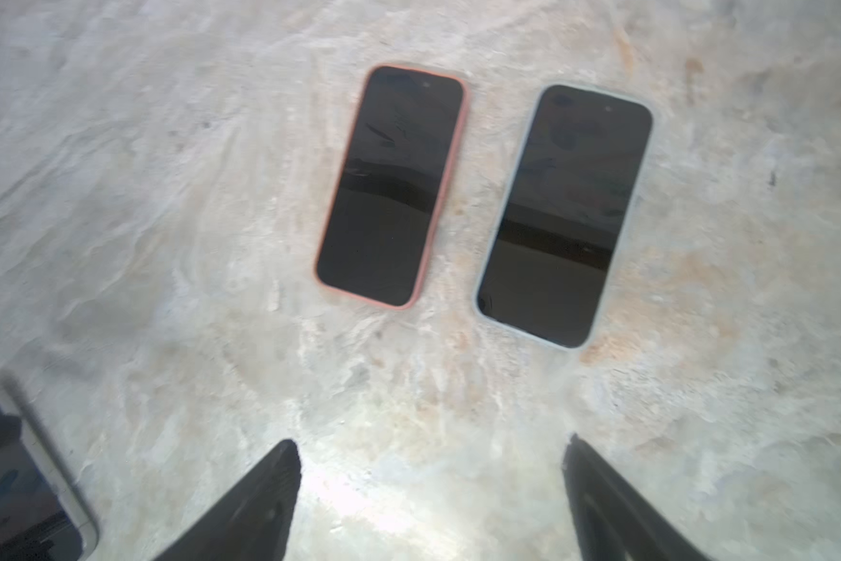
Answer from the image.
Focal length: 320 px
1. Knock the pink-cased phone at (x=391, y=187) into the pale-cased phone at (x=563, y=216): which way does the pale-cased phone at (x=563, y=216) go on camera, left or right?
Right.
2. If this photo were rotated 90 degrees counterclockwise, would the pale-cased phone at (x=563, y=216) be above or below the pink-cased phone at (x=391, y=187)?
Above.
